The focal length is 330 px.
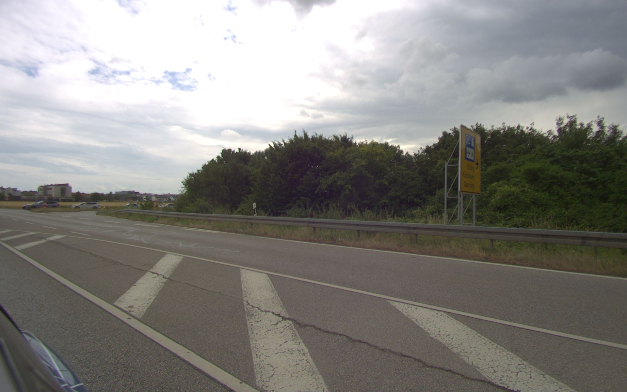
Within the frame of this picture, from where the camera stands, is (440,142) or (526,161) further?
(440,142)

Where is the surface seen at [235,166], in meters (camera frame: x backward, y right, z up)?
(-34.18, -7.62, 2.94)

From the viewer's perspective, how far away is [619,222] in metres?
12.6

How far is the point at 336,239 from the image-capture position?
36.0ft

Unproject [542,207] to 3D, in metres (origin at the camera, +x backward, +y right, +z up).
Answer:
(-14.97, 10.73, -0.56)

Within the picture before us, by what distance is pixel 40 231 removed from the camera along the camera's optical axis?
55.4 feet

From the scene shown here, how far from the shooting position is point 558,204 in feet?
49.9

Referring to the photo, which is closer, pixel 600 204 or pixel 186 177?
pixel 600 204

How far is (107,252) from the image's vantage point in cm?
944

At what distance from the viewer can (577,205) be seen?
48.0 feet

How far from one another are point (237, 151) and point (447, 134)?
33.4 m

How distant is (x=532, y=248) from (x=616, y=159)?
1009 cm

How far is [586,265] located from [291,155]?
18981 millimetres

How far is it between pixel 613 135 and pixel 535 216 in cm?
686

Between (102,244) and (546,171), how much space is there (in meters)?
19.5

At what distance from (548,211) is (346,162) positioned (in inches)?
452

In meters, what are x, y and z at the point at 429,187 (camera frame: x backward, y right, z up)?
(-19.74, 7.33, 0.46)

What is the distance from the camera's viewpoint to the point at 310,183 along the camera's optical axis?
21.8 m

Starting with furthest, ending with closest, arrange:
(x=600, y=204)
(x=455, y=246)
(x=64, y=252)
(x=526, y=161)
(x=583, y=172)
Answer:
(x=526, y=161), (x=583, y=172), (x=600, y=204), (x=64, y=252), (x=455, y=246)

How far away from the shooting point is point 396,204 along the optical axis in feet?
64.5

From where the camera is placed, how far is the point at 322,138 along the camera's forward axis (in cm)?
2731

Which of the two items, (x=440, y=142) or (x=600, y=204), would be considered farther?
(x=440, y=142)

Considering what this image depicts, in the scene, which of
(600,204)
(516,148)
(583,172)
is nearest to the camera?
(600,204)
